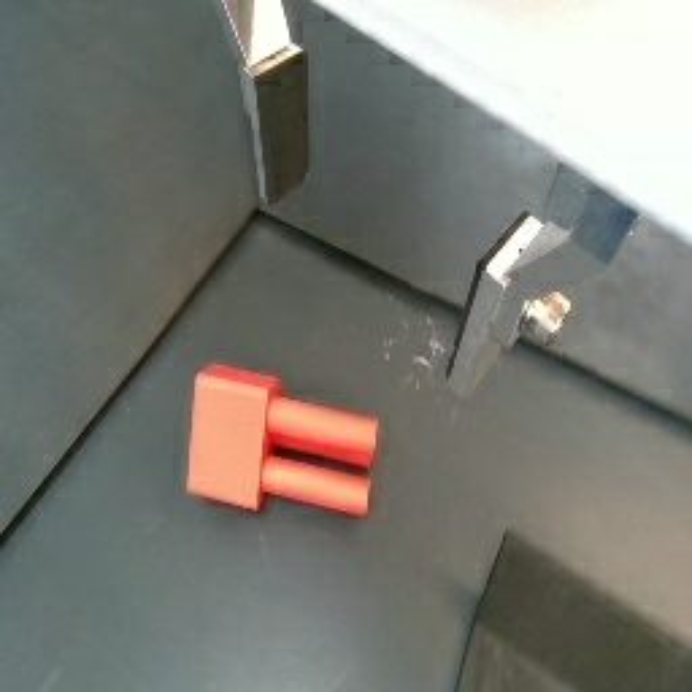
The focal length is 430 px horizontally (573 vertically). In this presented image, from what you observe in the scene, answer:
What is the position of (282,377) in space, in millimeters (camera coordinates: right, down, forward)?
(-39, 15, 297)

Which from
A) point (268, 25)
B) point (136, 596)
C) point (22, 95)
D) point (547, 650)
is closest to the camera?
point (268, 25)

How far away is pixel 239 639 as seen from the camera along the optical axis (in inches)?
8.69

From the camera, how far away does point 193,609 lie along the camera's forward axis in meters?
0.228

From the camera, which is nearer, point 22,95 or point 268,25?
point 268,25

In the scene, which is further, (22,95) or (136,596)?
(22,95)

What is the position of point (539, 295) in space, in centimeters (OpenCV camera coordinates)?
(5.2, -1.0, 10.8)

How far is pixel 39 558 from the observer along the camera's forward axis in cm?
24.3

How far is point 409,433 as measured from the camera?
0.273 m

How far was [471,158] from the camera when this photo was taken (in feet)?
0.985

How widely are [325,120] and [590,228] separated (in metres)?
0.282

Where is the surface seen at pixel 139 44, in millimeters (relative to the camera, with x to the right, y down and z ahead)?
(-147, -169, 309)

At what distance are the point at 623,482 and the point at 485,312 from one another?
19.9cm

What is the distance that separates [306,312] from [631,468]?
0.746 feet

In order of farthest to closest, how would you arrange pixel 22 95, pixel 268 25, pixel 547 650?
pixel 22 95
pixel 547 650
pixel 268 25

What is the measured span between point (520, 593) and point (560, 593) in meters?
0.018

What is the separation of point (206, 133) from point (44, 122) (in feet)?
0.365

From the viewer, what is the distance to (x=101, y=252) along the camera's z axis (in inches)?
11.23

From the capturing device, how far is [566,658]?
7.82 inches

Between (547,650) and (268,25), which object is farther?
(547,650)

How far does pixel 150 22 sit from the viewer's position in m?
0.315

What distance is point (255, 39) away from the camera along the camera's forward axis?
0.494 feet

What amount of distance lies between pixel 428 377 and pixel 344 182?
135 mm
